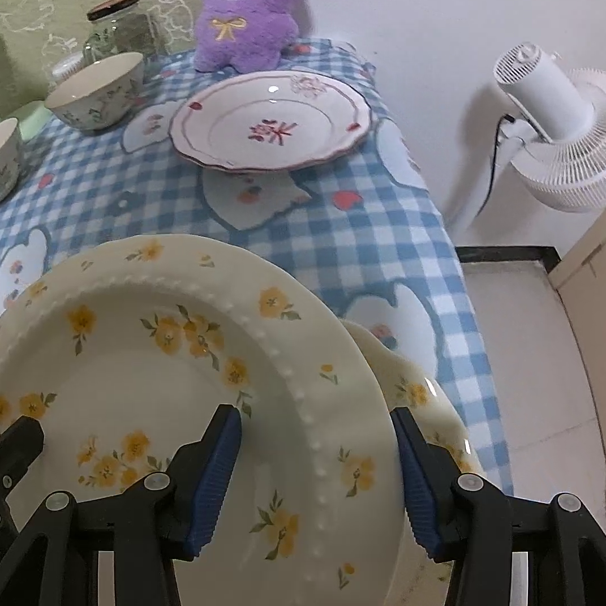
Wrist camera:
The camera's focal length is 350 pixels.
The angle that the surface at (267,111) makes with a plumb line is 85°.
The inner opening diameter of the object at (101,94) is 11.3 centimeters.
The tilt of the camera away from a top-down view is 27°.
